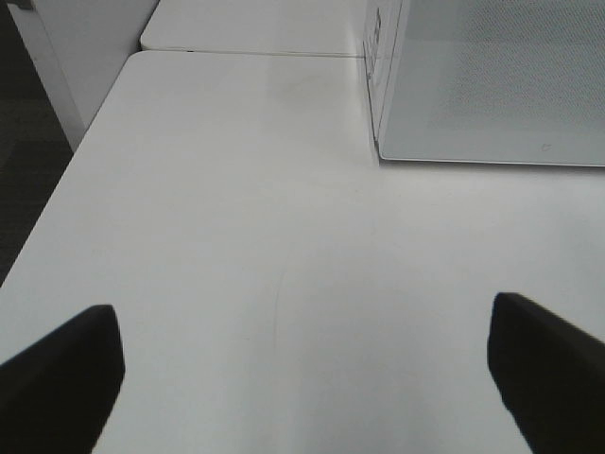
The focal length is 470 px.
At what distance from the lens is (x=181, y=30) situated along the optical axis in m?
0.740

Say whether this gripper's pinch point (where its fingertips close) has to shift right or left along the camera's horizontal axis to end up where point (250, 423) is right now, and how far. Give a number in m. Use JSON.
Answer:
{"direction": "left", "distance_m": 0.037}

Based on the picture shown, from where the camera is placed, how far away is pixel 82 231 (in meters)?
0.468

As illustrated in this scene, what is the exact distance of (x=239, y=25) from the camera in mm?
755

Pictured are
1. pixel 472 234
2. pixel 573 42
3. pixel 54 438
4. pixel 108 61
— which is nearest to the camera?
pixel 54 438

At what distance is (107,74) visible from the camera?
62.3 centimetres

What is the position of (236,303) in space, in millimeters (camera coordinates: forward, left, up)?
(414, 57, -86)

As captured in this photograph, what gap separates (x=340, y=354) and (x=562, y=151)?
0.337 metres

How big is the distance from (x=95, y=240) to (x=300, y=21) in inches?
19.57

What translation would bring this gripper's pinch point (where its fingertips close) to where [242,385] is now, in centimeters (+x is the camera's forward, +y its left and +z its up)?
(24.4, 4.5, -10.7)

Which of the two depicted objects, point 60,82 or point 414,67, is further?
point 60,82

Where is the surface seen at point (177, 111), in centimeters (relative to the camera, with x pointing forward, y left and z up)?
(60.3, 15.9, 12.3)

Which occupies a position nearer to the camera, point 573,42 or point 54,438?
point 54,438

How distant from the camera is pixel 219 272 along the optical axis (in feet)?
1.430

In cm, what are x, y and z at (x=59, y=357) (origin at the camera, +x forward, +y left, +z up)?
(9.3, 4.7, -3.0)

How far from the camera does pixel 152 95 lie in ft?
2.055

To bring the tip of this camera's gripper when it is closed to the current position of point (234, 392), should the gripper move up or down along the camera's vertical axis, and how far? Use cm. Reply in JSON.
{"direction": "down", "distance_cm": 11.1}

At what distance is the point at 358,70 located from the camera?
673 millimetres

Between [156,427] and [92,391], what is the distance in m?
0.273

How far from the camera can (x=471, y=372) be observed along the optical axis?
0.375 metres

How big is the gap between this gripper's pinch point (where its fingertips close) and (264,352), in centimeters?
27.8

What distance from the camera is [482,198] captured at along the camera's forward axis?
19.90 inches

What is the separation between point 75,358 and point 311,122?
51.6cm

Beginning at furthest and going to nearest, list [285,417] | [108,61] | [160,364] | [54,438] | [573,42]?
[108,61] → [573,42] → [160,364] → [285,417] → [54,438]

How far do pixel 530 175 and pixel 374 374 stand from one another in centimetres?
30.5

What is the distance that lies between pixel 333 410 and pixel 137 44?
0.607 metres

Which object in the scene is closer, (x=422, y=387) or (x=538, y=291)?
(x=422, y=387)
